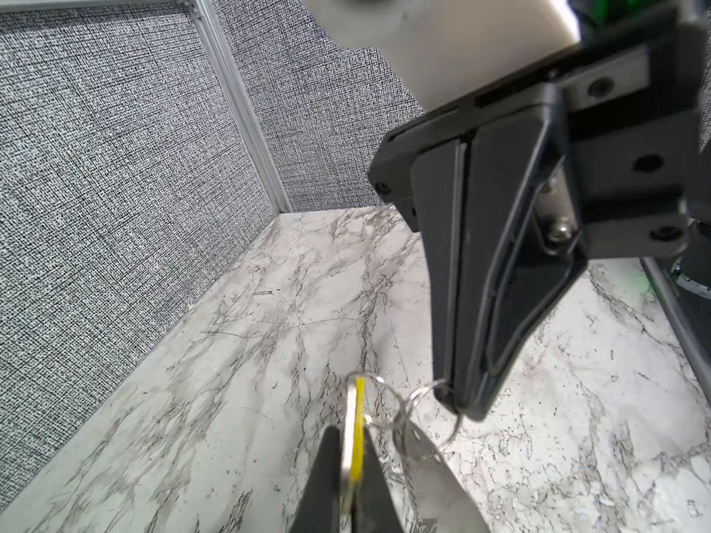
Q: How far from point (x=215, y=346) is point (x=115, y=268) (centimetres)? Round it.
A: Around 22 centimetres, point to point.
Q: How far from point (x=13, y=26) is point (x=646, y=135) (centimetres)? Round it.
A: Around 67 centimetres, point to point.
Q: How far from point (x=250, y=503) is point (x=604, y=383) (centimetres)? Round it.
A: Around 36 centimetres, point to point.
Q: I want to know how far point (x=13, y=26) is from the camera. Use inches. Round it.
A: Close to 15 inches.
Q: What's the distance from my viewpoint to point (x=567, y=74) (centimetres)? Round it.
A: Close to 9 centimetres.
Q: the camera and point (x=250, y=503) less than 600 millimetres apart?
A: Yes.
